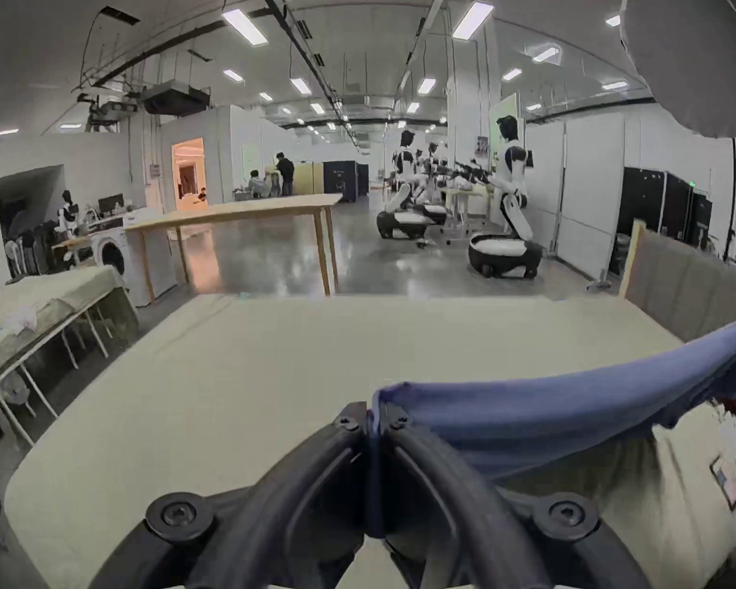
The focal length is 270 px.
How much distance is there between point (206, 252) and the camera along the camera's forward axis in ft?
12.257

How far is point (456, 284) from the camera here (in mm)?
2296

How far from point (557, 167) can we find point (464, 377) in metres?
3.429

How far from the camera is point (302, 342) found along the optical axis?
74.3cm

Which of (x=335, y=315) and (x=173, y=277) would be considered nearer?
(x=335, y=315)

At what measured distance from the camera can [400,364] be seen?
25.55 inches

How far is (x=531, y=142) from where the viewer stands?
306.8cm

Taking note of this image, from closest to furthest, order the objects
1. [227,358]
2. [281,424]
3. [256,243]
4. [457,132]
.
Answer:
[281,424] → [227,358] → [256,243] → [457,132]

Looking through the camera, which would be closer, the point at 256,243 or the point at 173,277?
the point at 173,277

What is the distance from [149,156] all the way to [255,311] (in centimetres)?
758.5

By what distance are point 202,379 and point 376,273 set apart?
2.128 metres

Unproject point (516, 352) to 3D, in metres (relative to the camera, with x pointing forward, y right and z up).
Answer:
(0.666, 0.407, -0.161)

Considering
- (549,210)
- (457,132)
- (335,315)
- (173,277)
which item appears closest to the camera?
(335,315)

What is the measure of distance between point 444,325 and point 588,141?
2.928 metres

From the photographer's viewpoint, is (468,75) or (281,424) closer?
(281,424)

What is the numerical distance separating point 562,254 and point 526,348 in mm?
2919

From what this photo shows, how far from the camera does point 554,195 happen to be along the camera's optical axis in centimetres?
278.0

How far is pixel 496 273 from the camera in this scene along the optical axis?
7.721ft

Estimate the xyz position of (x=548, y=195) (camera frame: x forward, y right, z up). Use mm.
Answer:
(2885, 2375, 1286)

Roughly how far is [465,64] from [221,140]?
19.458ft

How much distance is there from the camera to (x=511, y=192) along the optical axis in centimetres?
205.0

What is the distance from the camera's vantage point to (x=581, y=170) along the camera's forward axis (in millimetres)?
2163

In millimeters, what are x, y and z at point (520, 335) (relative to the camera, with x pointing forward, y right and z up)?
(738, 464, -129)
